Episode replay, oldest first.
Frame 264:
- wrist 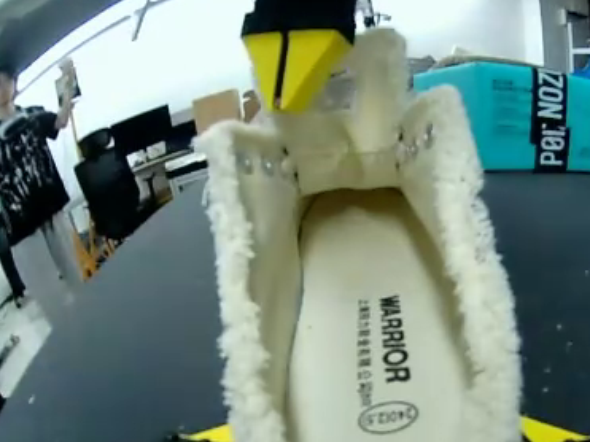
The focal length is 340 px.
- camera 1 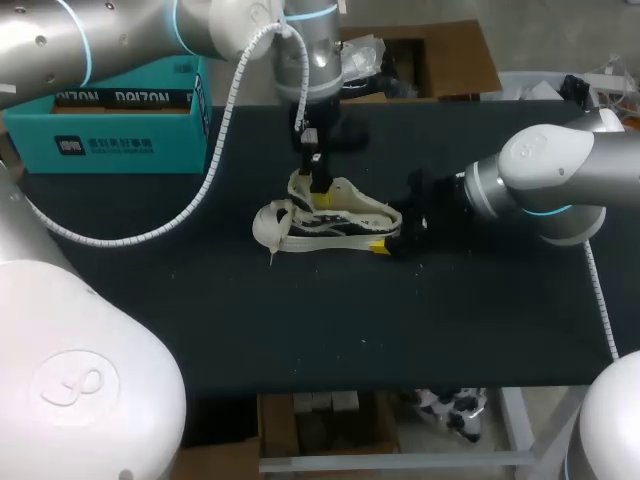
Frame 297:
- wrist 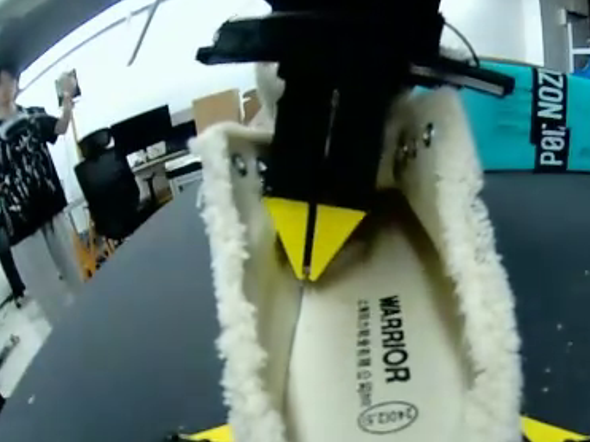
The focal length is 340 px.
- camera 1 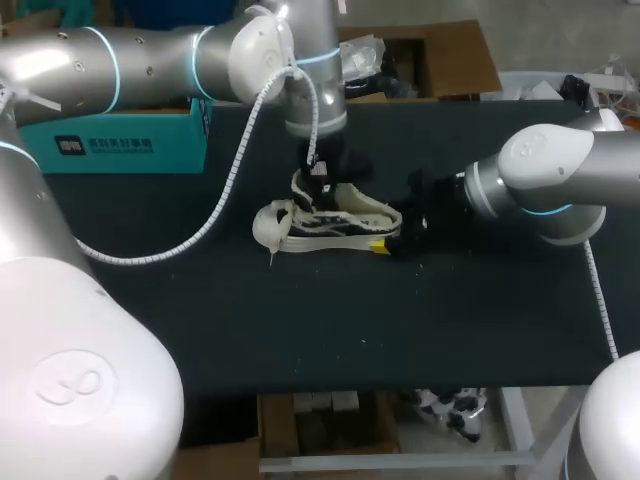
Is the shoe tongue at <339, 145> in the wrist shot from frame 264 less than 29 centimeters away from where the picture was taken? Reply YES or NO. YES.
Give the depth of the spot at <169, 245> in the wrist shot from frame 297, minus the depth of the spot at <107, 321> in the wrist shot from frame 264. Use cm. 12.2 centimeters.
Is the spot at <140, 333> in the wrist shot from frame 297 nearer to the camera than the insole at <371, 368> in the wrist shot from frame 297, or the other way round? The insole at <371, 368> in the wrist shot from frame 297.
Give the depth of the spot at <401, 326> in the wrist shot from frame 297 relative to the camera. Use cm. 10.3 centimeters.
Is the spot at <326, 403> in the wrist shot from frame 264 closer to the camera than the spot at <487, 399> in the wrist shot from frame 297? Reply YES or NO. NO.
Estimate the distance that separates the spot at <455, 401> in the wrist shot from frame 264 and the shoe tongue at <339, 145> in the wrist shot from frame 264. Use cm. 12.6 centimeters.
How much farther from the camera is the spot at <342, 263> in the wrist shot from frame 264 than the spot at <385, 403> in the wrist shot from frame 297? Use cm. 6.6 centimeters.
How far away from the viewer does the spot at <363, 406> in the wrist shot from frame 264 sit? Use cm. 8.4 centimeters.
